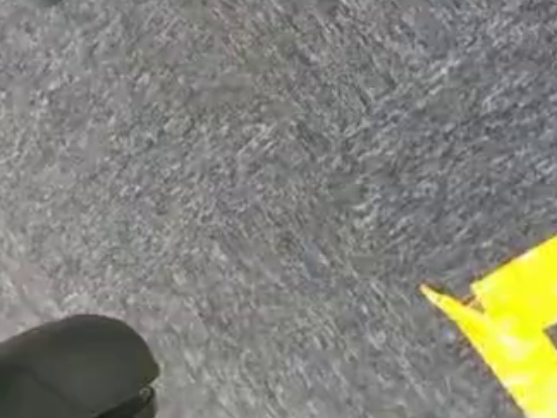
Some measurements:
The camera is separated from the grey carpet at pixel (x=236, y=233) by 32.5 inches.
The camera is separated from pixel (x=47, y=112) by 36.5 inches.
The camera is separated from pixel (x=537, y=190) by 25.6 inches.
